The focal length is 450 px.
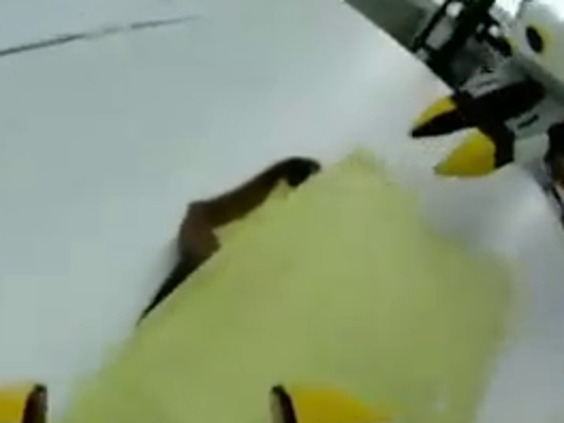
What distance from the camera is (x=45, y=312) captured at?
17.3 cm

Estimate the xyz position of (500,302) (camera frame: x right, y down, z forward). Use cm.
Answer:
(19.4, 7.6, 35.5)

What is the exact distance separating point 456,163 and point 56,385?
0.988 ft

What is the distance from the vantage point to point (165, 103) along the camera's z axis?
30.8cm

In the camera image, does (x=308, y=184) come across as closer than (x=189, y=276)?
No

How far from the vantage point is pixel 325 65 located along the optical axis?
512 millimetres

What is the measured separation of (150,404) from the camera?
6.12 inches

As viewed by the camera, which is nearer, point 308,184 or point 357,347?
point 357,347

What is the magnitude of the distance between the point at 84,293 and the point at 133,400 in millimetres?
61

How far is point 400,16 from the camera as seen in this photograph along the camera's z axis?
6.780ft

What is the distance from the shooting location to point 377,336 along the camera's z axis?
25.0 cm

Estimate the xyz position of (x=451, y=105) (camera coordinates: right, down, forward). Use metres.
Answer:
(0.142, -0.082, 0.345)

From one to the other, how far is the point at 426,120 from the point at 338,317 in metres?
0.187

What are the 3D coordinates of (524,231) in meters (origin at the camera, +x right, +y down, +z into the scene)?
(0.332, 0.028, 0.549)

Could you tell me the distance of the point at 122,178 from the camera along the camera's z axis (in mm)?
245

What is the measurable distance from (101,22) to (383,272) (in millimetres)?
295

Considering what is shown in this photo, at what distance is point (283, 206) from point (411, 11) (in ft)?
6.866

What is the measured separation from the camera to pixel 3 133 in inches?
8.53

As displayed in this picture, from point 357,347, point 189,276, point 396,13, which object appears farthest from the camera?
point 396,13

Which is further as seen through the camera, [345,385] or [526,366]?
[526,366]

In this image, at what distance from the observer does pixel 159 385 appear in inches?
6.42

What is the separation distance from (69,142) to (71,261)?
82mm

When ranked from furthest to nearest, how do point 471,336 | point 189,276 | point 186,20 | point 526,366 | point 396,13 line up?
point 396,13, point 186,20, point 526,366, point 471,336, point 189,276
